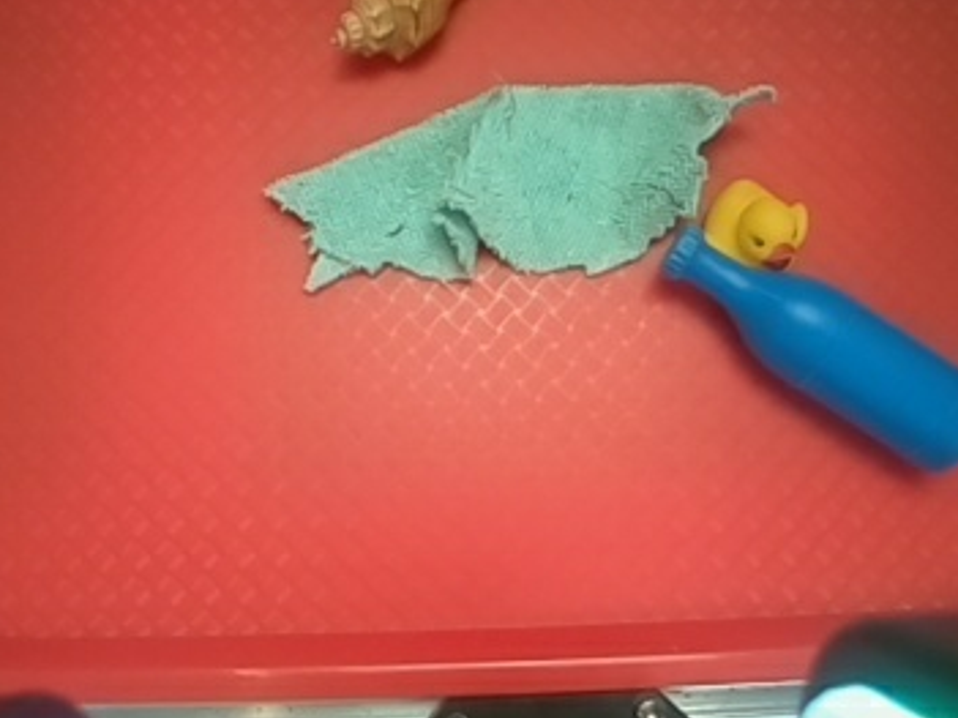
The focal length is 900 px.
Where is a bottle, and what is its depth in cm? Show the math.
Position in the image: (844, 356)
Opposite edges: (801, 388), (857, 301)
Size in pixels = sqrt((857 - 801)^2 + (388 - 301)^2) = 103 px
True size ≈ 3.2 cm
Depth = focal length * true size / size in pixels = 900 * 3.2 / 103 = 28.0 cm
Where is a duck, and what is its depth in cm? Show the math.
Position in the image: (757, 225)
Opposite edges: (710, 204), (798, 248)
Size in pixels = sqrt((798 - 710)^2 + (248 - 204)^2) = 98 px
True size ≈ 3.2 cm
Depth = focal length * true size / size in pixels = 900 * 3.2 / 98 = 29.4 cm
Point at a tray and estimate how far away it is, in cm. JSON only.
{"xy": [192, 561], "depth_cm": 30.0}
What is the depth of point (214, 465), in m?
0.30
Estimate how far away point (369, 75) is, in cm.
31.4
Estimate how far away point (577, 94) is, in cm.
30.8
